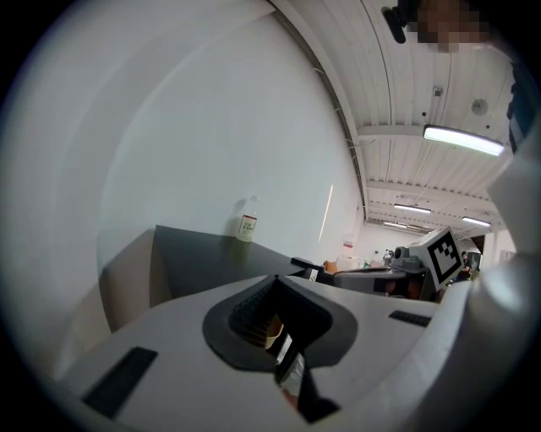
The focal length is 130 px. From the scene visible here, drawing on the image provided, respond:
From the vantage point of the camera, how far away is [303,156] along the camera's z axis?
86.9 cm

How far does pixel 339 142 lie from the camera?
143.8cm

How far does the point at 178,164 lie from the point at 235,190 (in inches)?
9.54

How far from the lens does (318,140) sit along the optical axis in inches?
39.43

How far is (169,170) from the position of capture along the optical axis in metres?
0.329

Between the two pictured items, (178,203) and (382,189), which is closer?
(178,203)

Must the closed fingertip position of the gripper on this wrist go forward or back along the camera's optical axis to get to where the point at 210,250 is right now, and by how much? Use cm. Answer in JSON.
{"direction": "forward", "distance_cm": 17.0}

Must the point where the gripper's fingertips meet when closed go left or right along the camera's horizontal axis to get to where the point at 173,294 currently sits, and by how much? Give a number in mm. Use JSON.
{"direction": "left", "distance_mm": 108}

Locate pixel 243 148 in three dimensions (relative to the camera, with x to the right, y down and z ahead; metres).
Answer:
(-0.131, -0.290, 0.515)

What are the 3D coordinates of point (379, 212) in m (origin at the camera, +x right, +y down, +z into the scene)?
(3.562, -0.082, 3.550)

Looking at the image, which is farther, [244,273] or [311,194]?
[311,194]

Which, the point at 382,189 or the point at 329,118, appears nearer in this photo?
the point at 329,118

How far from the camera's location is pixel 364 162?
88.81 inches

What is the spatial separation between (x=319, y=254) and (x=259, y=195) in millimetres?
1198

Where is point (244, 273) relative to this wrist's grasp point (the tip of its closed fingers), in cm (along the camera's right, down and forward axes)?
(-5.7, 5.1, 10.0)

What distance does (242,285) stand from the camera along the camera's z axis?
0.084 meters

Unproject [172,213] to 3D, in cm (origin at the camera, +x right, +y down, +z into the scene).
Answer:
(-33.2, -0.5, 36.0)

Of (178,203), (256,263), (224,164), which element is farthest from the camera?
(224,164)

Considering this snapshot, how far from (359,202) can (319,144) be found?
10.336 feet

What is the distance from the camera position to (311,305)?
62 mm

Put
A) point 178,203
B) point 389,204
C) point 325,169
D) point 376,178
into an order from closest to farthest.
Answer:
point 178,203
point 325,169
point 376,178
point 389,204

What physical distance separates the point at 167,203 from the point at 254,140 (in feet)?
1.480

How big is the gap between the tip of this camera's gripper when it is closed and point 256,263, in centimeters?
19.2

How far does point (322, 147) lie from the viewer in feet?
3.538

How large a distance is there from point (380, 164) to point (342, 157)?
1.382 meters

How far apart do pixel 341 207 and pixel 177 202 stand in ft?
6.727

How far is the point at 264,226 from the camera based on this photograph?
0.692m
